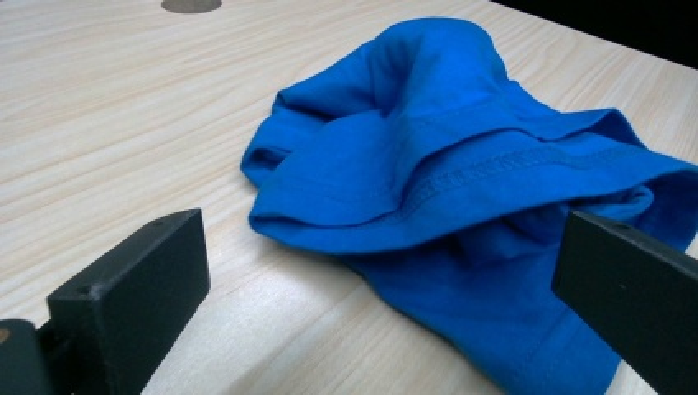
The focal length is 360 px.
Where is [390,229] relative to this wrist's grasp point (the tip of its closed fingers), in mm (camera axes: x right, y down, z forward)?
(5, 3, 8)

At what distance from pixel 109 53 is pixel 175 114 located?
0.093 m

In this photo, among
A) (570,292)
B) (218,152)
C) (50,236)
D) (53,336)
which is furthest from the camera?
(218,152)

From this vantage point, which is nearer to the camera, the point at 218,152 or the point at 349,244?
the point at 349,244

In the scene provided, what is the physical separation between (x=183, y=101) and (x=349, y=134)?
0.358 feet

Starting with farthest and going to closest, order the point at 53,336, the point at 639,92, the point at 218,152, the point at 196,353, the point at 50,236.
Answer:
the point at 639,92
the point at 218,152
the point at 50,236
the point at 196,353
the point at 53,336

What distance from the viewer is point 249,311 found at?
0.123m

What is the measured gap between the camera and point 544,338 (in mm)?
119

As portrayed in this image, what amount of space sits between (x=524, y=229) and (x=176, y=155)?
0.156 meters

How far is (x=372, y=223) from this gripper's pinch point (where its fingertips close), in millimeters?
13

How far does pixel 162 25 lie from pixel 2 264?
0.216 metres

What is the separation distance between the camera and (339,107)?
0.185m

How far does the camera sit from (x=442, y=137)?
116mm

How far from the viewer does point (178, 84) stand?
21.8 centimetres

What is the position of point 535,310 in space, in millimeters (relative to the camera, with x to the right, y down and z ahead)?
(66, 40, 125)

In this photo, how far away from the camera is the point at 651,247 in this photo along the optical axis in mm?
66

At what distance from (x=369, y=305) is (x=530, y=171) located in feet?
0.228

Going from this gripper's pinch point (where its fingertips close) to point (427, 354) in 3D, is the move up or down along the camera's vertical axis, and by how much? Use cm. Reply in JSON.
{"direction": "down", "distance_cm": 4.4}

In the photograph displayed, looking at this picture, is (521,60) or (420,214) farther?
(521,60)

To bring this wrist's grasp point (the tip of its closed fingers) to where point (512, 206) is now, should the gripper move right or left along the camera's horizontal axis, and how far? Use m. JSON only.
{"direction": "right", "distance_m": 0.037}

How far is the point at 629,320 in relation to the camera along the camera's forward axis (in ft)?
0.225

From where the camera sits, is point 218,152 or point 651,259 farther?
point 218,152

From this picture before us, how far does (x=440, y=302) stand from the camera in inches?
5.03

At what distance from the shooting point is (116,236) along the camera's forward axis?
140 mm

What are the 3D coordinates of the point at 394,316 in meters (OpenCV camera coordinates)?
(0.016, 0.042, 0.126)

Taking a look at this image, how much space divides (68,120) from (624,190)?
243 mm

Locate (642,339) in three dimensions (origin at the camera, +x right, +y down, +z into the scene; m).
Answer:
(0.055, 0.027, 0.066)
